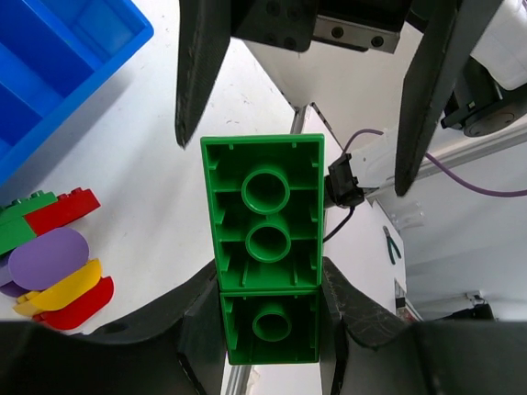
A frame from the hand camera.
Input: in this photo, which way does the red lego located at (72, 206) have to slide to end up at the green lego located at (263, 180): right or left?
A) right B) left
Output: A)
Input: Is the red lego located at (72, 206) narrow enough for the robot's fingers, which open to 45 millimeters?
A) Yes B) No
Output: A)
